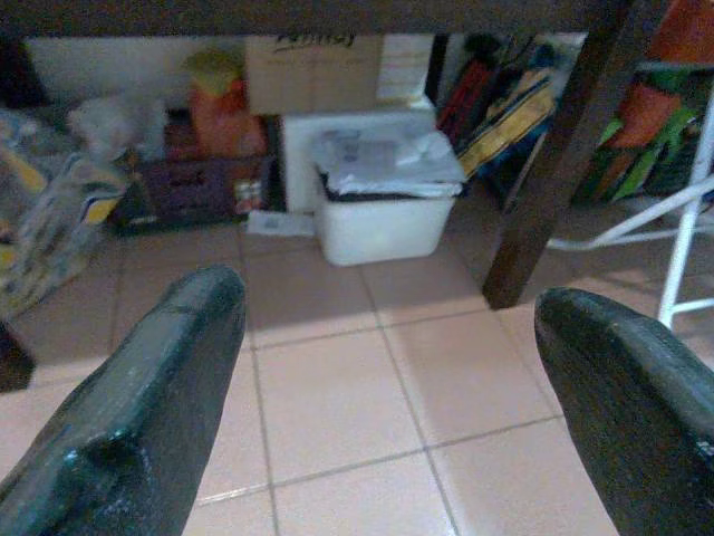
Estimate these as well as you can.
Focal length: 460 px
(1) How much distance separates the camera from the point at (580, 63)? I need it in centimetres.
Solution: I'd say 68.3 cm.
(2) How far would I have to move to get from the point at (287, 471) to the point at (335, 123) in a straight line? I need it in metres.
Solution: roughly 0.728 m
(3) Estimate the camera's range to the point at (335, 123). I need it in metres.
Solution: I'd estimate 1.037 m.
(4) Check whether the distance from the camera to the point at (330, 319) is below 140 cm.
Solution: yes
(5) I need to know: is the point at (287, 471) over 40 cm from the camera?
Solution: yes
